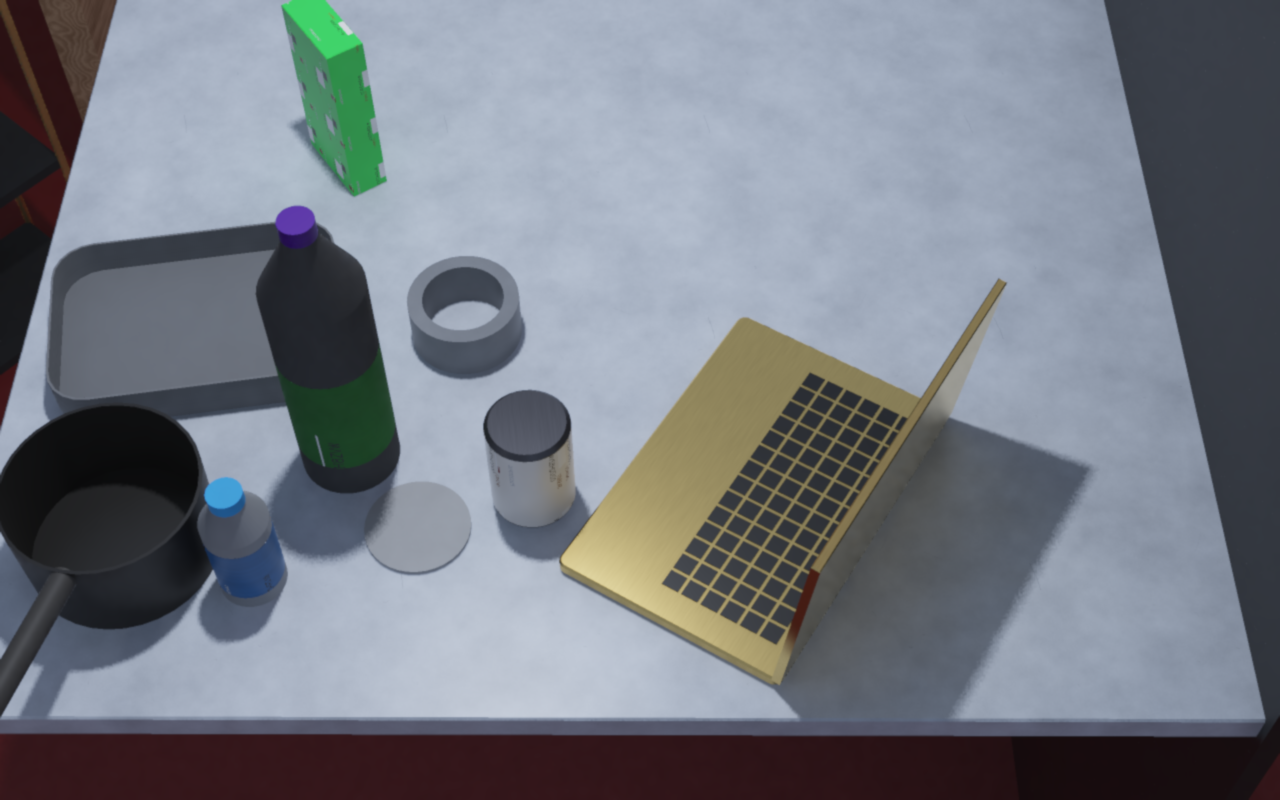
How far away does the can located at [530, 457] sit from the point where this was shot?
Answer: Its depth is about 145 centimetres.
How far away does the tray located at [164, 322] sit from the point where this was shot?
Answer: Its depth is about 167 centimetres.
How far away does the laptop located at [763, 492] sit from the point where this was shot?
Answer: Its depth is about 154 centimetres.
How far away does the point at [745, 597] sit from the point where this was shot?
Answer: Its depth is about 148 centimetres.
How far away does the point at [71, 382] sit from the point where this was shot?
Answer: Its depth is about 163 centimetres.
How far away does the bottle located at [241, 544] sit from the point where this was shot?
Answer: Its depth is about 142 centimetres.
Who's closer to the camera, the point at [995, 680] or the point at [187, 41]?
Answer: The point at [995, 680] is closer to the camera.
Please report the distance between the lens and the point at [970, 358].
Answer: About 148 centimetres.
